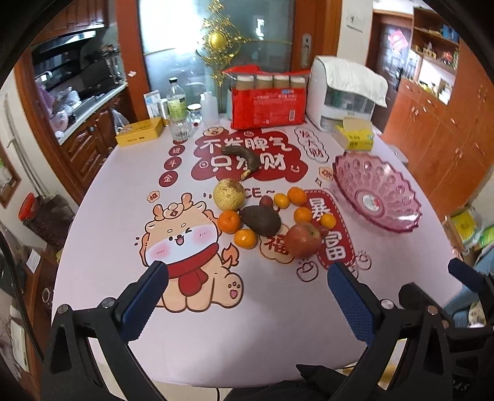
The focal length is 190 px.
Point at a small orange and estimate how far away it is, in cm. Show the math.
Position in the image: (246, 238)
Opposite edges: (233, 239), (257, 239)
Size in pixels = 257 − 233 = 24 px
Actual size ≈ 4.3 cm
Distance = focal length × actual size ÷ size in pixels = 190 × 4.3 ÷ 24 = 34.0 cm
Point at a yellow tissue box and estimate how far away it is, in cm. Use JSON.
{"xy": [141, 131], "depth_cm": 58.1}
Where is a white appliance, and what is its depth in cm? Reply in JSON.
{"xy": [343, 88], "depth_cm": 47.2}
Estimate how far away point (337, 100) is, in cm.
53.9
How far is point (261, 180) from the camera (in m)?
0.475
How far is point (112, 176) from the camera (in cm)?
49.7
